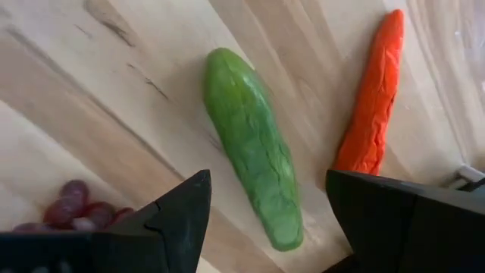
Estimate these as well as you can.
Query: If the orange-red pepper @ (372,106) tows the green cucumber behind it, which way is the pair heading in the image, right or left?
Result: Right
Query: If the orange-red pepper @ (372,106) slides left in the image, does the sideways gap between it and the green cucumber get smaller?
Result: Yes
